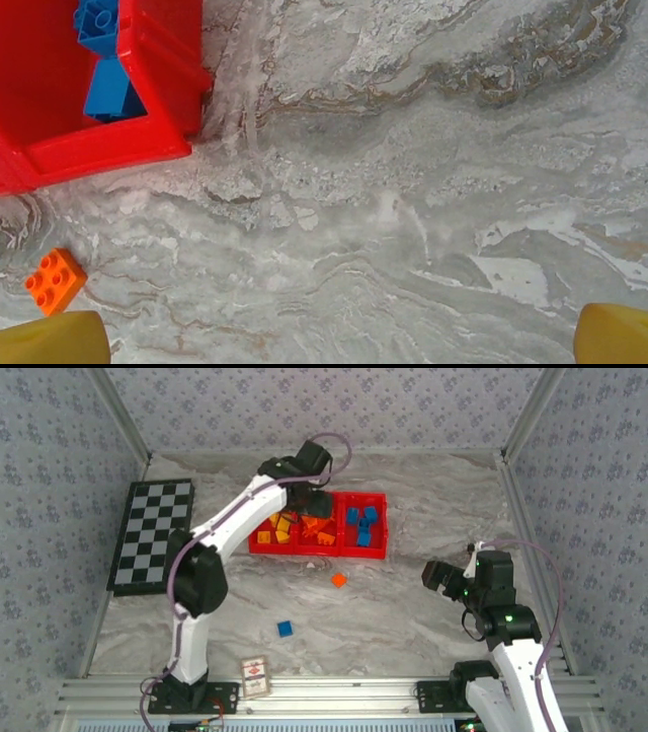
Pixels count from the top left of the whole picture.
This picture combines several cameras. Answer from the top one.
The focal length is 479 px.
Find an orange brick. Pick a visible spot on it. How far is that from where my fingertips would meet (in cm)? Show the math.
Where the fingertips would meet: pixel (342, 331), depth ~ 9.3 cm
Orange brick: pixel (55, 280), depth ~ 30.1 cm
Ahead = object depth - fingertip depth = 30.1 - 9.3 = 20.8 cm
Right of the fingertips ~ -18.0 cm
Down from the fingertips ~ 4.7 cm
Total distance = sqrt(ahead**2 + right**2 + down**2) = sqrt(20.8**2 + (-18.0)**2 + 4.7**2) = 27.9 cm
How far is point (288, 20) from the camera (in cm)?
31.0
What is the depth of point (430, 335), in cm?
22.5
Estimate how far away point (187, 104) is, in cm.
28.9
